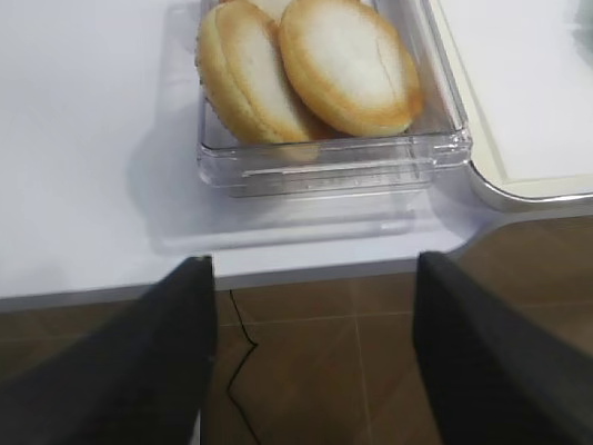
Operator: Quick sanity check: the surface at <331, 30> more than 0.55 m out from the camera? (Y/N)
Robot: N
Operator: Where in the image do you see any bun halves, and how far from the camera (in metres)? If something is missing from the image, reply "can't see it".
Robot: <309, 58>, 0.283 m
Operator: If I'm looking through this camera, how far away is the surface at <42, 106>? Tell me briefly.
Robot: Estimated at 0.362 m.
